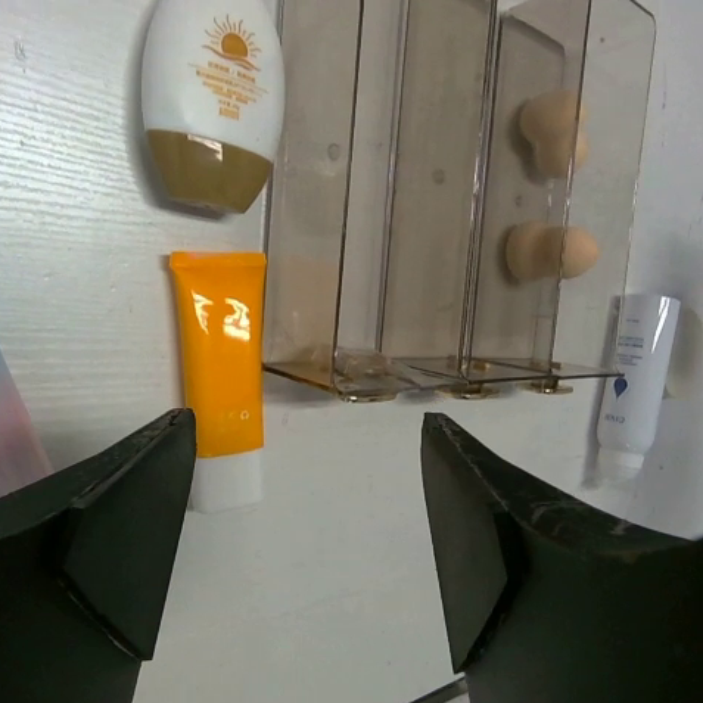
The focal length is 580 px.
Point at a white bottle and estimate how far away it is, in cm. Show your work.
Position in the image: (211, 72)
Endpoints: (142, 106), (283, 106)
Size in the image = 283 − 142 = 141 px
Real size ≈ 6.0 cm
Distance = focal length × real size ÷ size in the image = 580 × 6.0 ÷ 141 = 24.7 cm
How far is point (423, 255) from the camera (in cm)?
34.2
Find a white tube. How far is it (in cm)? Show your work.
Position in the image: (630, 408)
Endpoints: (617, 476), (652, 295)
Size in the image = √((652 − 617)² + (476 − 295)²) = 184 px
Real size ≈ 15.0 cm
Distance = focal length × real size ÷ size in the image = 580 × 15.0 ÷ 184 = 47.3 cm
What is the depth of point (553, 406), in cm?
44.9
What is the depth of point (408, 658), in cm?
38.2
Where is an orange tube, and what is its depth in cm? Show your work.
Position in the image: (217, 286)
Endpoints: (214, 509), (218, 254)
Size in the image = √((218 − 214)² + (509 − 254)²) = 255 px
Real size ≈ 11.3 cm
Distance = focal length × real size ÷ size in the image = 580 × 11.3 ÷ 255 = 25.7 cm
